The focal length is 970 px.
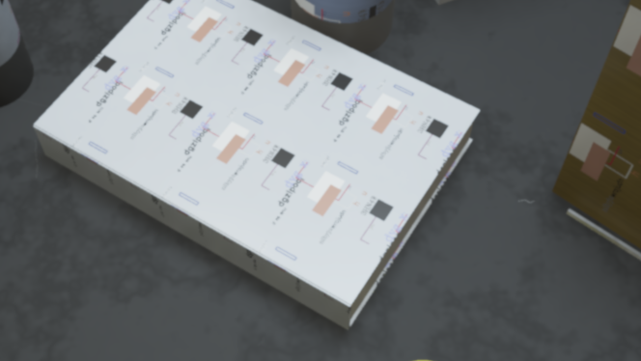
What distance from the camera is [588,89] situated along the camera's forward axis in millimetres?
704

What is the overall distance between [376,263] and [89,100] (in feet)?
0.738

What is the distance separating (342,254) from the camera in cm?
59.2

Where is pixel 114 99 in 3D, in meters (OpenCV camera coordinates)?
(-0.138, -0.054, 0.651)

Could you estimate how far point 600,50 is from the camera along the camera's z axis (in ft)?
2.370

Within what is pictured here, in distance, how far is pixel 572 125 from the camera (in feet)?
2.253

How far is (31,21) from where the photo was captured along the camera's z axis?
734 mm

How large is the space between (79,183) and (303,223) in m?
0.165

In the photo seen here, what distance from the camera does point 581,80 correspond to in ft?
2.322

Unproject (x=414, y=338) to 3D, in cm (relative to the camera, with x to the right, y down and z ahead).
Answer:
(5.8, 9.7, 60.2)

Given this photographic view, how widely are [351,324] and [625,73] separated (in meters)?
0.219

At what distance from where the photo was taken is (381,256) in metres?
0.591

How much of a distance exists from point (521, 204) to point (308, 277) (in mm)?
163

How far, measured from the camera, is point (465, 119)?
0.645 m
